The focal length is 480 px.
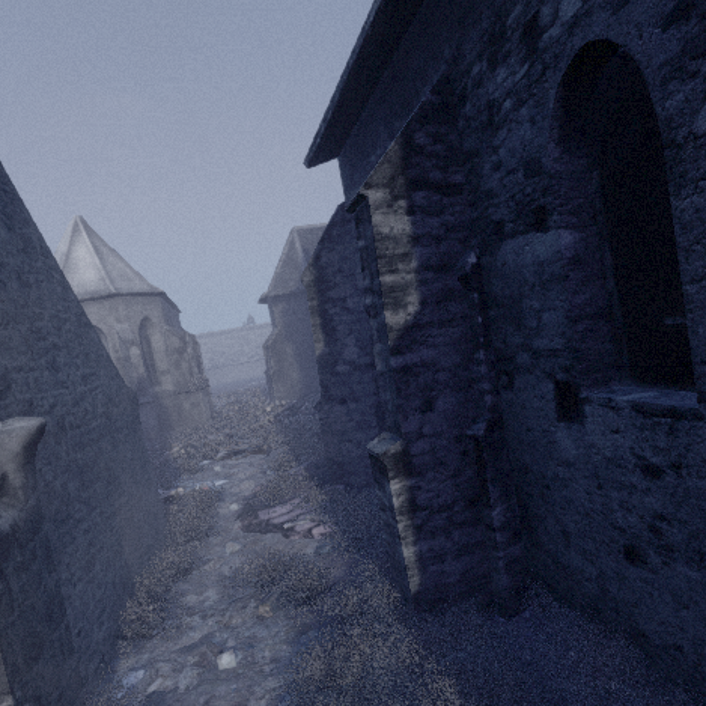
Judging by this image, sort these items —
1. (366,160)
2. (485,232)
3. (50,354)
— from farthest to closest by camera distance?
1. (366,160)
2. (50,354)
3. (485,232)

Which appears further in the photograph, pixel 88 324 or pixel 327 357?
pixel 327 357

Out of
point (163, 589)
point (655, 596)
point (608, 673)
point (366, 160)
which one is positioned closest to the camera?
point (655, 596)

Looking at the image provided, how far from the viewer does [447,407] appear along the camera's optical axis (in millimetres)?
5418

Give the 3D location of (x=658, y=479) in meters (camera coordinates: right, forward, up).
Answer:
(2.32, 3.56, -0.96)

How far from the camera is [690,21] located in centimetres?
287

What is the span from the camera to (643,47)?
10.4 feet

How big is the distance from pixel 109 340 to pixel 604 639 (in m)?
23.8

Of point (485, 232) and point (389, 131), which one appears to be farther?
point (389, 131)

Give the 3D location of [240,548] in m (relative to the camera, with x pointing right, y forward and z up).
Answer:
(-2.09, 8.86, -3.67)

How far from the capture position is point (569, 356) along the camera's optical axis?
4.30 meters

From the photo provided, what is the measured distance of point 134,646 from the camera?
6249mm

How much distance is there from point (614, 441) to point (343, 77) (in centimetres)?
594

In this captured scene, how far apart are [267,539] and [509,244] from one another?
22.9 ft

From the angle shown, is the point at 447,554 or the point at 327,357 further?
the point at 327,357

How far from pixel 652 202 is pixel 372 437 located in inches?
286

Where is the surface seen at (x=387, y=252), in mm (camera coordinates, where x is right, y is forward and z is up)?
(385, 5285, 1084)

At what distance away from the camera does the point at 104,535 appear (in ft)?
22.1

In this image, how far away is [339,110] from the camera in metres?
7.78

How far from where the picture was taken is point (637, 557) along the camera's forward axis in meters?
3.88

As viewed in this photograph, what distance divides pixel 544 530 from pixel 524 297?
2536mm

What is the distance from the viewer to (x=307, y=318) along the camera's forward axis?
31322mm

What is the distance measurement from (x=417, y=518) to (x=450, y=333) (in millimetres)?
2115
